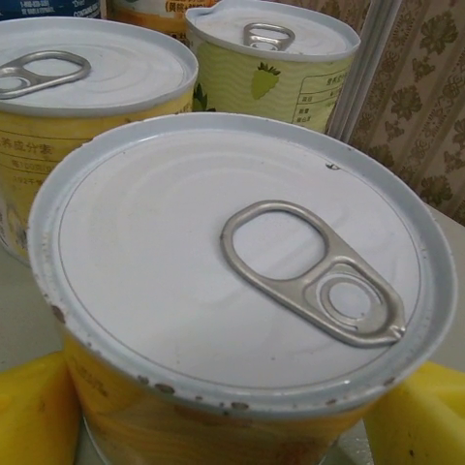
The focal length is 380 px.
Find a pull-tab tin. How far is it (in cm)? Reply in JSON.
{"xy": [253, 39], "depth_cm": 14.7}
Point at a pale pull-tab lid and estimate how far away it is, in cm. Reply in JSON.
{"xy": [304, 294], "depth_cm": 5.8}
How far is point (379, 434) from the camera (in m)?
0.081
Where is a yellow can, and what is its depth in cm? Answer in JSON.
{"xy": [207, 360], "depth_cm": 4.9}
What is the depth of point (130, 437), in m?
0.060
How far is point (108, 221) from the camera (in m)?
0.065
